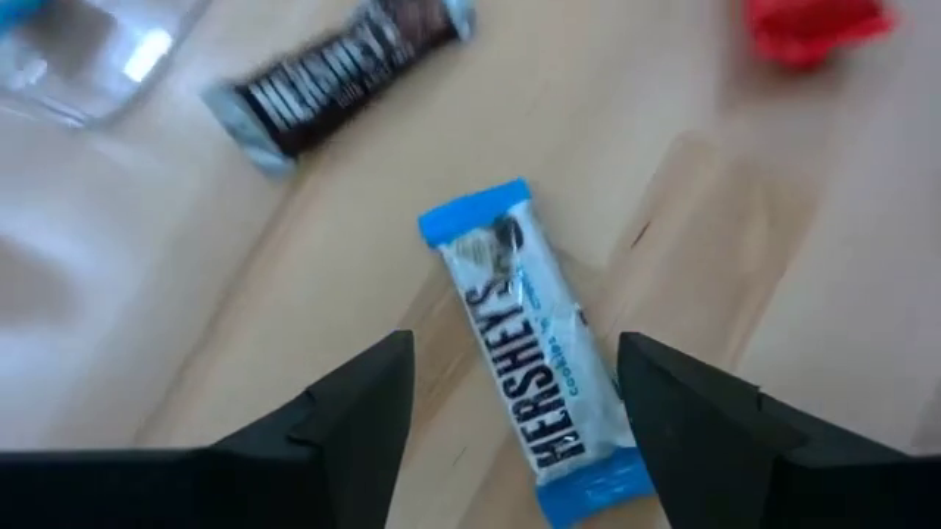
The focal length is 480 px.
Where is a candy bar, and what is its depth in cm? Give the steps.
Pixel: (543, 350)
Opposite edges: (492, 373), (589, 331)
Span in the image = sqrt((589 - 492)**2 + (373 - 331)**2) = 106 px
Actual span ~ 2.8 cm
Distance = focal length * actual span / span in the image = 480 * 2.8 / 106 = 12.7 cm
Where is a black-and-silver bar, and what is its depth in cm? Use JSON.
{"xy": [341, 69], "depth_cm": 14.4}
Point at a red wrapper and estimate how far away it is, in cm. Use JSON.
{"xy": [815, 27], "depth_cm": 12.5}
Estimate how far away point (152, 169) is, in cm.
16.2
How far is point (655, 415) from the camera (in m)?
0.089
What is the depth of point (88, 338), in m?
0.155
